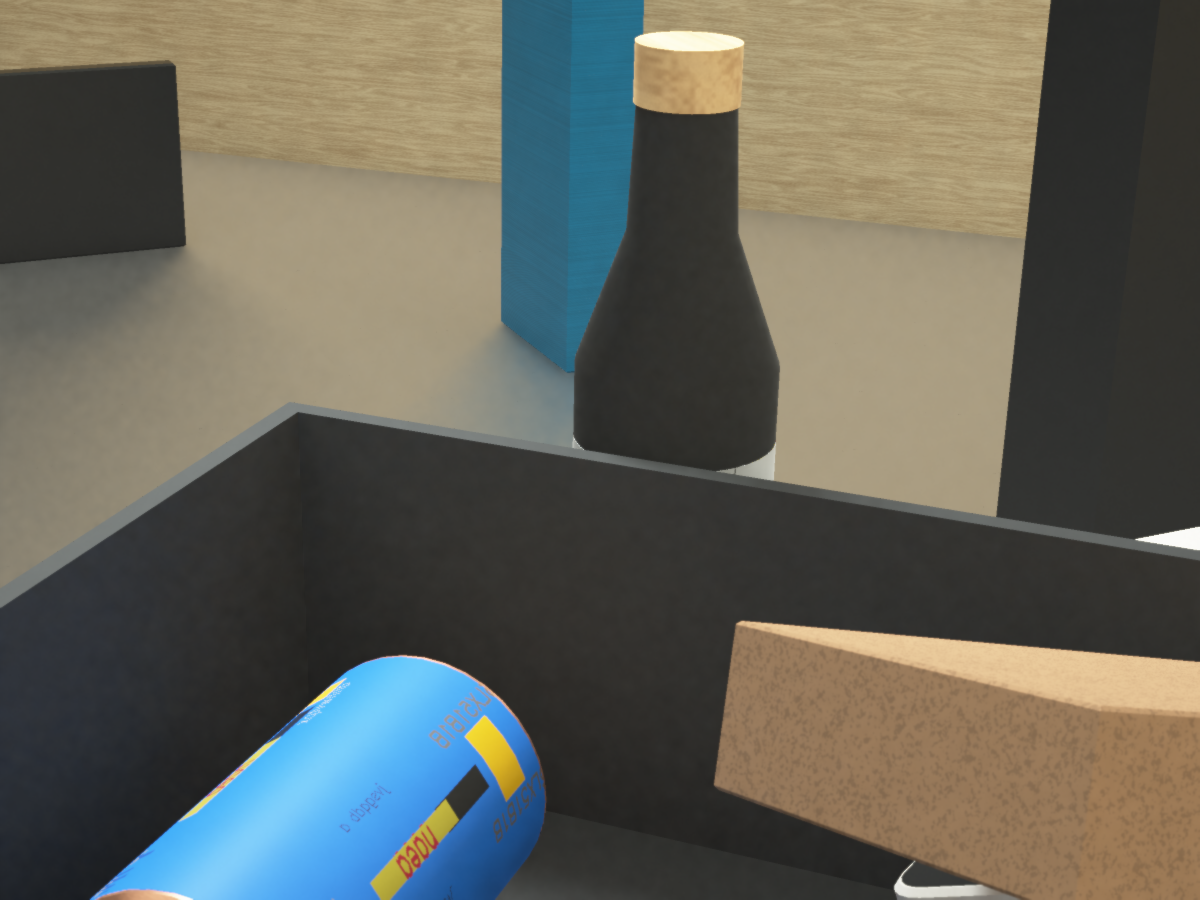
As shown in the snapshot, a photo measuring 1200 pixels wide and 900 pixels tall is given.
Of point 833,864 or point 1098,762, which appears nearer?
point 1098,762

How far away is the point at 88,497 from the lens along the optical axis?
2.556 metres

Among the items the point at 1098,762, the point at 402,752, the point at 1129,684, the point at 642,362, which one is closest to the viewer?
the point at 1098,762

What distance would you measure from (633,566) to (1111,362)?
1.428 meters

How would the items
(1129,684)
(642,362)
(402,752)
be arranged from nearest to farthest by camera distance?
1. (1129,684)
2. (402,752)
3. (642,362)

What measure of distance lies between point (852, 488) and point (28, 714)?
2.218 meters

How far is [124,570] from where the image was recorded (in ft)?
1.651

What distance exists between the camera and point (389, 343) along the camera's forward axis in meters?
3.156

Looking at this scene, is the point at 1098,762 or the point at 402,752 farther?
the point at 402,752

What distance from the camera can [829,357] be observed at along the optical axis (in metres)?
3.138

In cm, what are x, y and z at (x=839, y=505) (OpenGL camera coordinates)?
(6.4, -1.5, -52.5)

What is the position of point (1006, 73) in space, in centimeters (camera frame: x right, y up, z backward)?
(77.2, 71.5, -372.4)

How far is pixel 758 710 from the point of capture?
1.259ft

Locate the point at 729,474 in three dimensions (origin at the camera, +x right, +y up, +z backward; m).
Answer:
(0.036, -0.007, -0.541)

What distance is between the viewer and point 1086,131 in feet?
6.166

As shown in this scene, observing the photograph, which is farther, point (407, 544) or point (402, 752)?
point (407, 544)

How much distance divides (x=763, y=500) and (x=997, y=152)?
11.086 feet

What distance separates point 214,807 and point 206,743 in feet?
0.452

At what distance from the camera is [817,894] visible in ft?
1.831

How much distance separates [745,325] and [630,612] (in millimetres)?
88

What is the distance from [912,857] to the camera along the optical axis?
343 mm

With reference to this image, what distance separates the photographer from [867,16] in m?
3.770

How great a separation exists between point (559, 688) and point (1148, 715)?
0.281 m
